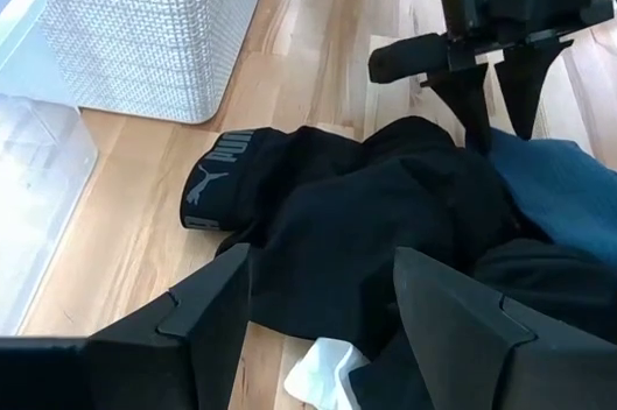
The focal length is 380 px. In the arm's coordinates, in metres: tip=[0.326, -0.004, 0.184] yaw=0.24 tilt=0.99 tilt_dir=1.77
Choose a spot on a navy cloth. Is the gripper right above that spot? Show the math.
Navy cloth: at (595, 210)
Where the gripper would land: (292, 387)
Error right in the picture ~ 0.217 m
Error up in the picture ~ 0.109 m
Picture right, in the arm's axes = (cos(yaw), sin(yaw)) = (cos(0.24), sin(0.24)) = (0.971, 0.238)
Picture up, in the arm's axes = (-sin(yaw), cos(yaw)) = (-0.238, 0.971)
Move = error right * picture right + error up * picture up = 0.217 * (0.971, 0.238) + 0.109 * (-0.238, 0.971) = (0.185, 0.157) m
Goal = tip + move = (0.326, -0.004) + (0.185, 0.157) = (0.511, 0.153) m
Distance to move = sqrt(0.185**2 + 0.157**2) = 0.243 m
Lined up (within 0.02 m)? 0.243 >= 0.02, so no
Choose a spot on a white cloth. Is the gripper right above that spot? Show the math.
White cloth: at (317, 381)
Where the gripper would land: (292, 387)
Error right in the picture ~ 0.015 m
Error up in the picture ~ 0.002 m
Picture right, in the arm's axes = (cos(yaw), sin(yaw)) = (cos(0.24), sin(0.24)) = (0.971, 0.238)
Picture up, in the arm's axes = (-sin(yaw), cos(yaw)) = (-0.238, 0.971)
Move = error right * picture right + error up * picture up = 0.015 * (0.971, 0.238) + 0.002 * (-0.238, 0.971) = (0.014, 0.006) m
Goal = tip + move = (0.326, -0.004) + (0.014, 0.006) = (0.340, 0.002) m
Distance to move = sqrt(0.014**2 + 0.006**2) = 0.015 m
Lined up (within 0.02 m)? 0.015 < 0.02, so yes
